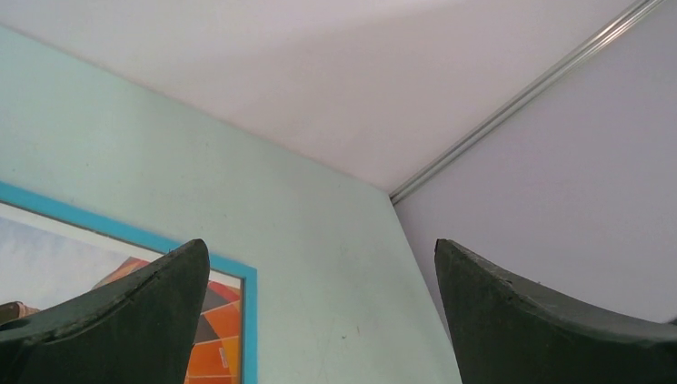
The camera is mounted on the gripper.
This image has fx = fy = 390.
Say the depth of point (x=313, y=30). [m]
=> About 0.70 m
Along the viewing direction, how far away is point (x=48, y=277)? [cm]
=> About 41 cm
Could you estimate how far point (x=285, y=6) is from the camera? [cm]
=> About 66 cm
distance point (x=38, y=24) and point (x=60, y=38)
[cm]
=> About 3 cm
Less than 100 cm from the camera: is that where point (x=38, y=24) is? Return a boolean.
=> True
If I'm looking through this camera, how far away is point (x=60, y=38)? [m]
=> About 0.60 m
